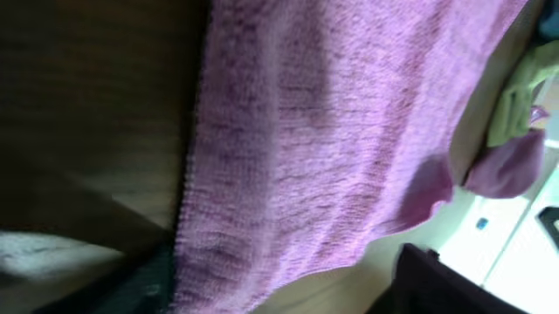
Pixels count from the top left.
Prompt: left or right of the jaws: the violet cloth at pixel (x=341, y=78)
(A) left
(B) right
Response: B

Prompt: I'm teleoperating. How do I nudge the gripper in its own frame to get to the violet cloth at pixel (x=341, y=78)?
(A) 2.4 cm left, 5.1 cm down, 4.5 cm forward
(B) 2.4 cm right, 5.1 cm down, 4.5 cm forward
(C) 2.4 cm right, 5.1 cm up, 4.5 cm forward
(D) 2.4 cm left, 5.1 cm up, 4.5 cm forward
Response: C

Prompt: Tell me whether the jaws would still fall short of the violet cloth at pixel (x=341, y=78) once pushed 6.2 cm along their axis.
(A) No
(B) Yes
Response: A

